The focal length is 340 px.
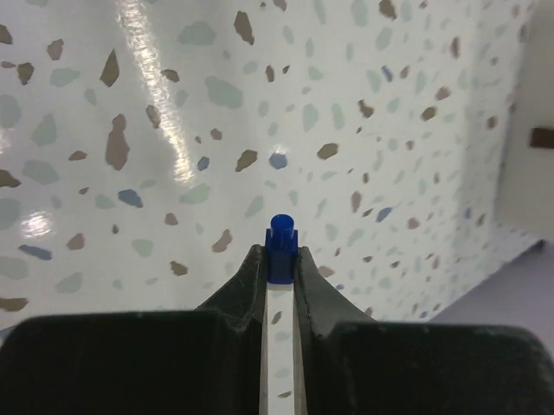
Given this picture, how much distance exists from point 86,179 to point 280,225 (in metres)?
0.13

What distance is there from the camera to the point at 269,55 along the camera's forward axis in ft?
0.72

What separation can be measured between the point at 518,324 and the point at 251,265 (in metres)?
0.55

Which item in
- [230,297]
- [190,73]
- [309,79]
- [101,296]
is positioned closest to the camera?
[230,297]

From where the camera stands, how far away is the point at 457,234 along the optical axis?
42.5cm

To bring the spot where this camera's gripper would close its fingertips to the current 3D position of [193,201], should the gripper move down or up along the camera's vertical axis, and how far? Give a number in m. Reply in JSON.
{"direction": "up", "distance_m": 0.026}

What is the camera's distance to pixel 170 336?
3.2 cm

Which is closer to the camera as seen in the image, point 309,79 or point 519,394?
point 519,394

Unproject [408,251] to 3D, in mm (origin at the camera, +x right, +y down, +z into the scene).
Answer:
(139, 43, 381)

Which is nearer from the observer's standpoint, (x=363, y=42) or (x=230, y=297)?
(x=230, y=297)

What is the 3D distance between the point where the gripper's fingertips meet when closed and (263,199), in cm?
11.1

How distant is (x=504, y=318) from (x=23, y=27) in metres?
0.64

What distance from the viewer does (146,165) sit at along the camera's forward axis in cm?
20.4

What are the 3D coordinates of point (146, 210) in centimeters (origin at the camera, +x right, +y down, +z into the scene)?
(-8.6, -0.1, 21.4)

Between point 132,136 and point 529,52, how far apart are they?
1.326 feet

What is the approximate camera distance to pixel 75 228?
19.6 centimetres

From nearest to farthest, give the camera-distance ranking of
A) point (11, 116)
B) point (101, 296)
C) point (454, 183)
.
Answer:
point (11, 116), point (101, 296), point (454, 183)

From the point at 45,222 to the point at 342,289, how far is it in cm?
25.8

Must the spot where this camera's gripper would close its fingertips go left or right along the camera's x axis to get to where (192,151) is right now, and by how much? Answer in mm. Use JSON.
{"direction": "left", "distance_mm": 56}

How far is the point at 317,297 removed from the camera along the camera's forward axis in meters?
0.09

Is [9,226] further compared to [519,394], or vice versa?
[9,226]

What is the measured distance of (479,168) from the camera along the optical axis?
397 mm

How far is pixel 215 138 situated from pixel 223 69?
42 millimetres

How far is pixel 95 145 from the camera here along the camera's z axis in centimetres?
18.6

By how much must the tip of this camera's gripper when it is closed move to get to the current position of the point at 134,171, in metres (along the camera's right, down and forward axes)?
(-0.087, -0.042, 0.052)

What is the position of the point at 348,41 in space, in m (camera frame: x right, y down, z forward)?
(0.047, -0.124, 0.246)

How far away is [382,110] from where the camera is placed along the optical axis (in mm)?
286
